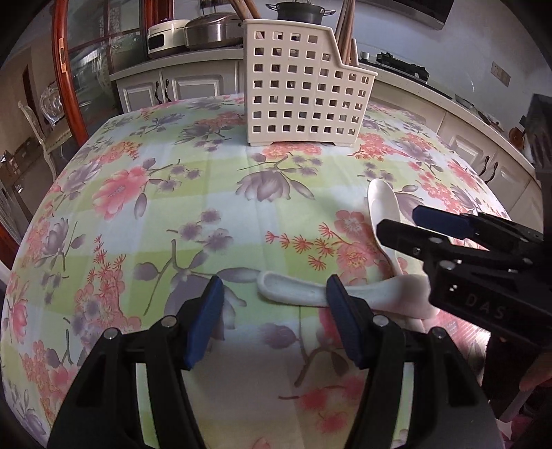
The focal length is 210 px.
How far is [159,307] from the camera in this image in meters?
0.117

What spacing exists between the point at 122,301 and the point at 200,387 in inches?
3.10

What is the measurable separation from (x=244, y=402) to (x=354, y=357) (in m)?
0.070

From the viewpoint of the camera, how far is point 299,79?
0.178 meters

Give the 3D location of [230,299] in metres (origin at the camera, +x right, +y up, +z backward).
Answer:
(-0.027, -0.045, -0.126)

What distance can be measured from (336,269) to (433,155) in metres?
0.324

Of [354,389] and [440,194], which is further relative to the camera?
[440,194]

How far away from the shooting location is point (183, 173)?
0.202 metres

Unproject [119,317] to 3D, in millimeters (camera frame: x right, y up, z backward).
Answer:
(-106, -62, -107)

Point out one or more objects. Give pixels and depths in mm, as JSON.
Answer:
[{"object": "flowered bench", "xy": [172, 221], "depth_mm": 161}, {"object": "crosswise spoon", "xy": [293, 293], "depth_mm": 125}]

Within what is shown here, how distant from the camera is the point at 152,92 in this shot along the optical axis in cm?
72.7

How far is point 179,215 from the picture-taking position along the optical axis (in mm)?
165

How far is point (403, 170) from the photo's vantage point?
0.237m

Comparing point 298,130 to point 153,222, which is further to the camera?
point 298,130

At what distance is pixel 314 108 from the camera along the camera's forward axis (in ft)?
0.679

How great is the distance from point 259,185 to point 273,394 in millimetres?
166

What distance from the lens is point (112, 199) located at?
175mm

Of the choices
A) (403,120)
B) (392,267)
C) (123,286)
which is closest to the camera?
(123,286)
